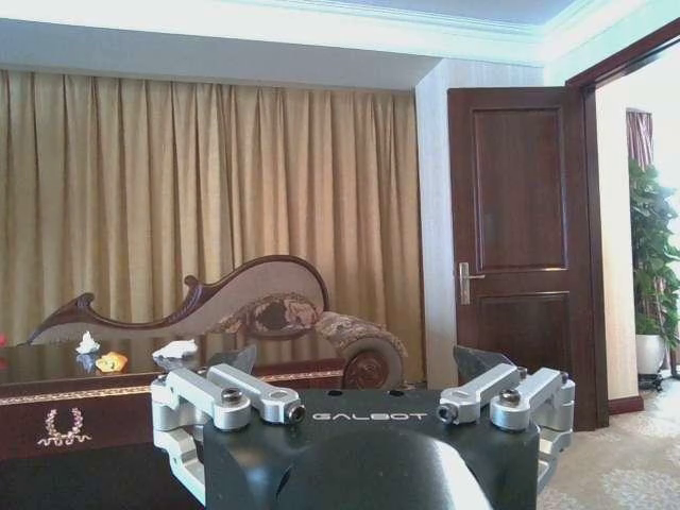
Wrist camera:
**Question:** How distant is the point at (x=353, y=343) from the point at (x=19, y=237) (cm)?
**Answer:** 240 cm.

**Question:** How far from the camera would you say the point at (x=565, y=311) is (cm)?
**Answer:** 239 cm.

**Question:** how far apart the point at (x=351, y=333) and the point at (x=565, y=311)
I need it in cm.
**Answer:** 141 cm.

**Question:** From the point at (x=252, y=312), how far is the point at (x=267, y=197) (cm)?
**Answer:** 115 cm.

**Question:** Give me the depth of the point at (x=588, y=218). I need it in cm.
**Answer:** 242 cm.

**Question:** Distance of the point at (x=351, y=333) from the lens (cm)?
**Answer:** 176 cm.

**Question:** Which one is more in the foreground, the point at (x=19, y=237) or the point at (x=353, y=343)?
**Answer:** The point at (x=353, y=343).

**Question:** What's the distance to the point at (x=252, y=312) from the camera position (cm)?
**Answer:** 222 cm.

